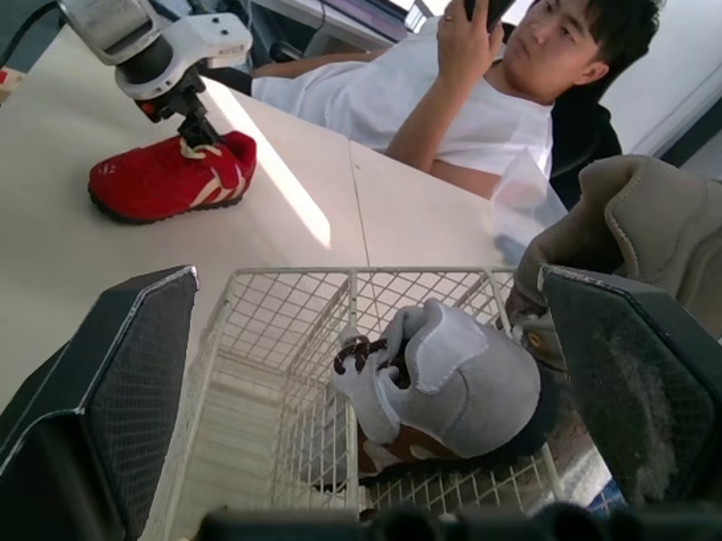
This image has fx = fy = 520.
For this image, determine the depth of the spot at <684, 144>. No need to be exact.
99 cm.
Which of the spot at <540, 447> or the spot at <509, 110> is the shorter distance from the camera?
The spot at <540, 447>.
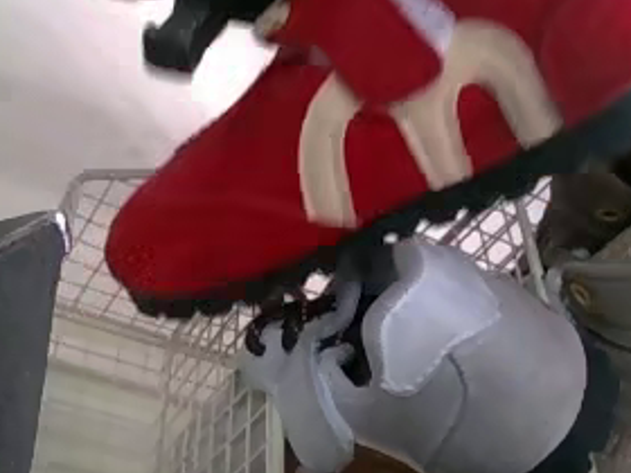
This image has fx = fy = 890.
For this image, determine the depth of the spot at <273, 266>. No need to be exact.
21 cm.
